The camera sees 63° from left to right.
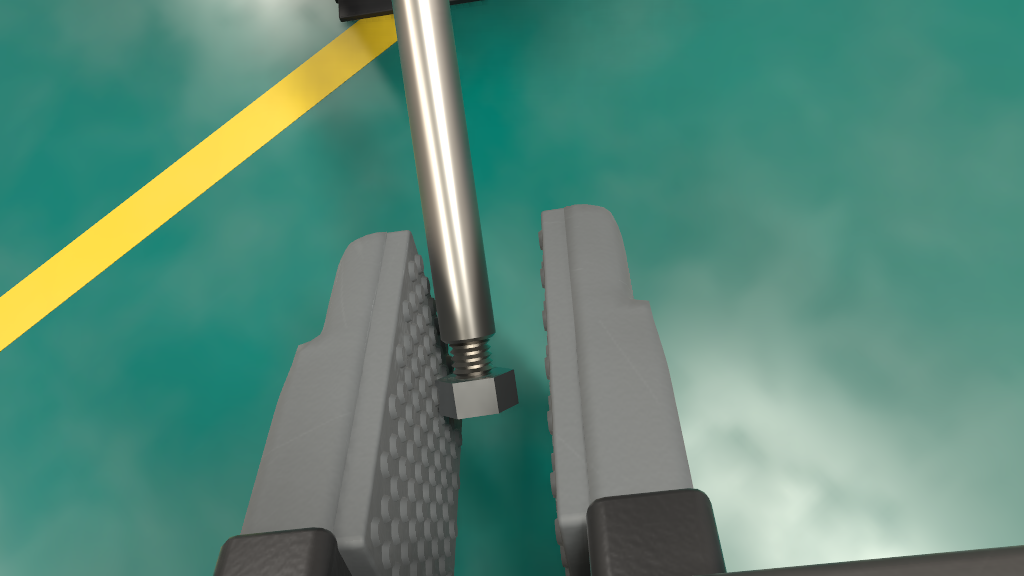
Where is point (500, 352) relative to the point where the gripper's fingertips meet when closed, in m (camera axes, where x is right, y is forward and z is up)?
(0.000, 0.052, -0.010)

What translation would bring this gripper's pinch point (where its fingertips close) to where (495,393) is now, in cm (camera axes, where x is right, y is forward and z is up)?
(0.0, -1.5, -1.1)

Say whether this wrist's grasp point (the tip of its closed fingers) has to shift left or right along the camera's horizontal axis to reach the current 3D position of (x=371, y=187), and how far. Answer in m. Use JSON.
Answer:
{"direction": "left", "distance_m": 0.032}

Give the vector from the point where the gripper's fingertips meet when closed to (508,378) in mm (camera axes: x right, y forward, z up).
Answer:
(2, -12, -9)

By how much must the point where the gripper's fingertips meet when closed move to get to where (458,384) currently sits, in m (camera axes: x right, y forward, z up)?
(-0.005, -0.015, -0.009)

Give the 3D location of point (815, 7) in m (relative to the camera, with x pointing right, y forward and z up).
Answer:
(0.074, 0.203, 0.069)

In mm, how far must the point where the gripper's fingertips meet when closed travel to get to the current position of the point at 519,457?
55

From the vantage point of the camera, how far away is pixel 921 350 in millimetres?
174

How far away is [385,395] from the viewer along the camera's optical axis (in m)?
0.095

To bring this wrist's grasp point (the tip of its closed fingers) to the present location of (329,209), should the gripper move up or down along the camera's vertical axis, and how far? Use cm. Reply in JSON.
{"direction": "up", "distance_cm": 2.3}

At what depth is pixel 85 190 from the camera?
0.208 metres

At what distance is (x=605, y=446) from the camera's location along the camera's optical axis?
0.083 metres

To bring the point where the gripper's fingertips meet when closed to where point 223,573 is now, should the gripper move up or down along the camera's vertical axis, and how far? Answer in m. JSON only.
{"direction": "down", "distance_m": 0.023}

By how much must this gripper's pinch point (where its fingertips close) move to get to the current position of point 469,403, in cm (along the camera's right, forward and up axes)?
(-0.4, -1.5, -1.2)

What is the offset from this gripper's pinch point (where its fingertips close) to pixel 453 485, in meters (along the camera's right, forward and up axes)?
(-0.007, -0.006, -0.026)

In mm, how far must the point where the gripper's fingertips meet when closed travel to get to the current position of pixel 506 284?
58

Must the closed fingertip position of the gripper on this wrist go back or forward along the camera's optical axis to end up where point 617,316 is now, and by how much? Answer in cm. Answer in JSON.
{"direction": "back", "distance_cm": 3.3}
